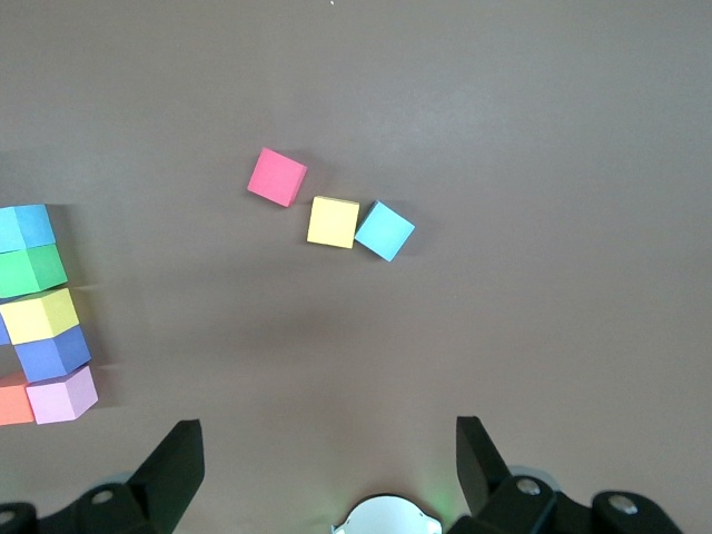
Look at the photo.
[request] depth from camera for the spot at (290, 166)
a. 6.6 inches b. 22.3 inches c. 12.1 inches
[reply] b.
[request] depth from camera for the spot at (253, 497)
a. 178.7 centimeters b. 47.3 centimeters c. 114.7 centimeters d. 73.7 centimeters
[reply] d.
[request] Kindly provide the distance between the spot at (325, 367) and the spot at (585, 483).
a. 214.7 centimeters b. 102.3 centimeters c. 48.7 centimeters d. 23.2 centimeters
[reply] c.
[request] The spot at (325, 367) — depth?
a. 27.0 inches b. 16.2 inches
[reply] a.
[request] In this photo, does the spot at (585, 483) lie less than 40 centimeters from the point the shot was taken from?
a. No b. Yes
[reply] a.
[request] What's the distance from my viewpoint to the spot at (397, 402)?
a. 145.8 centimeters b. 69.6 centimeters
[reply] b.
